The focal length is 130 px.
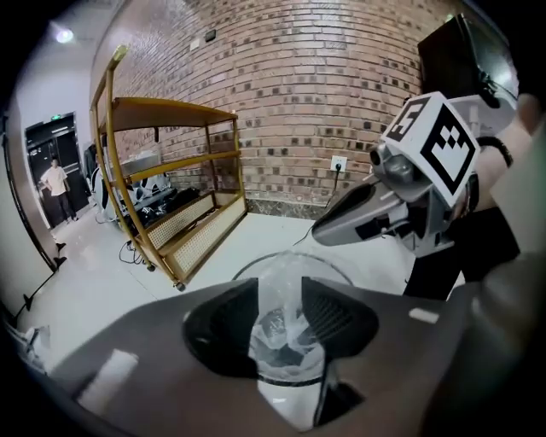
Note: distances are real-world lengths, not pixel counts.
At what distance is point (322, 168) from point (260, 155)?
1.285 ft

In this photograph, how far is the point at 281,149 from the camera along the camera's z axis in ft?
2.400

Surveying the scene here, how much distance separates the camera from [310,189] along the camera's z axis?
0.808 m

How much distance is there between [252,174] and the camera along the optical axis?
85.4 cm

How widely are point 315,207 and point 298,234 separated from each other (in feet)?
0.747

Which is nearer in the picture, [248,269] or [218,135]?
[248,269]

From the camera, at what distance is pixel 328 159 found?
69.0 centimetres

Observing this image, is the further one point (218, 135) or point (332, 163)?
point (218, 135)

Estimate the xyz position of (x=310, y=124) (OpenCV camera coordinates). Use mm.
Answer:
(190, -517, 618)

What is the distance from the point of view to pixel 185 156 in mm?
906

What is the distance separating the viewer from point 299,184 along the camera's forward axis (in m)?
0.811

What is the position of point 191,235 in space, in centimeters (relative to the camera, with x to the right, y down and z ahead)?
(-34.3, 7.7, 46.3)

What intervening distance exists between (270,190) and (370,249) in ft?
2.367

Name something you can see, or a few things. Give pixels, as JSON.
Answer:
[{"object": "bag", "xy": [288, 337]}]

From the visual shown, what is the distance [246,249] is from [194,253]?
0.254 m

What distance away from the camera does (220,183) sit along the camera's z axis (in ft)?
3.119

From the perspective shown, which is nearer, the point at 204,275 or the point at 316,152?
the point at 204,275

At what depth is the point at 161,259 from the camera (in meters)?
0.349
